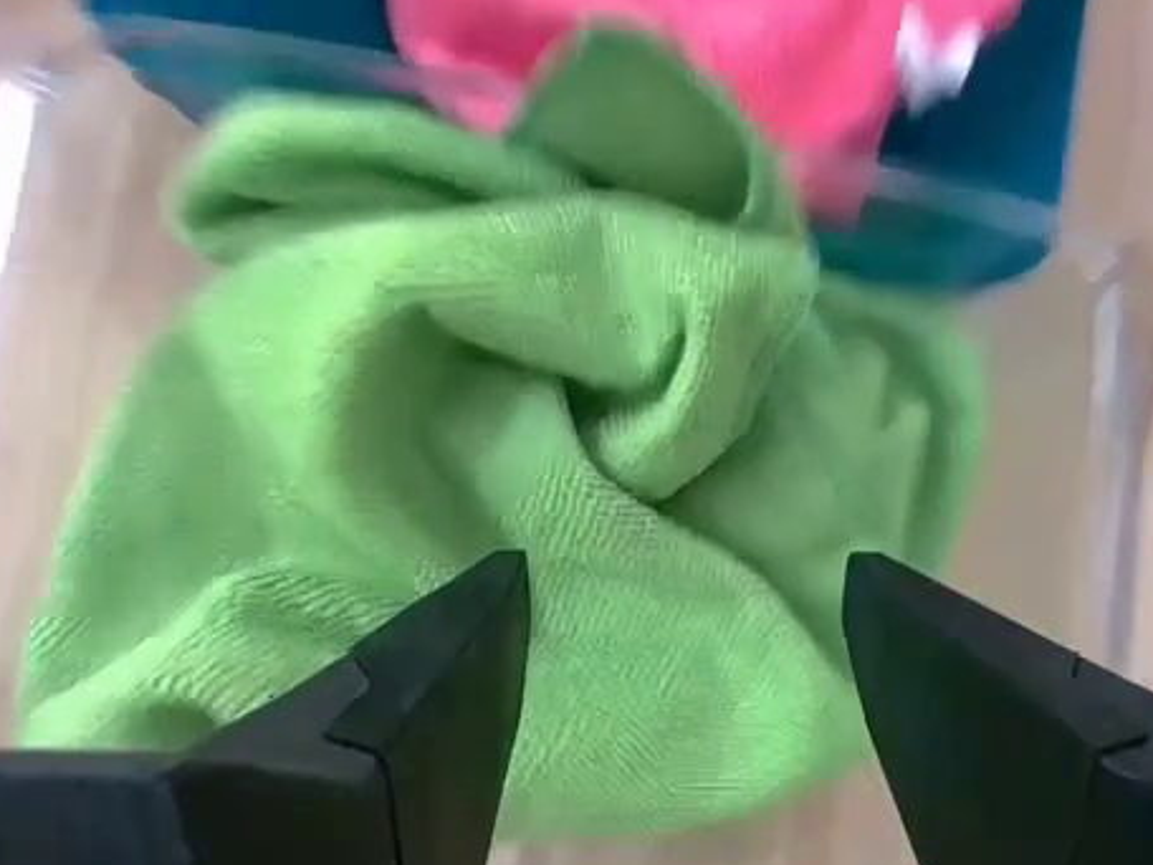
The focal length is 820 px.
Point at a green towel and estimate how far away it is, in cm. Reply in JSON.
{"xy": [519, 347], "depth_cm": 14.9}
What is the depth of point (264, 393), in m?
0.151
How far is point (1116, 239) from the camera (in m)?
0.301
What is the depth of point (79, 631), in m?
0.153
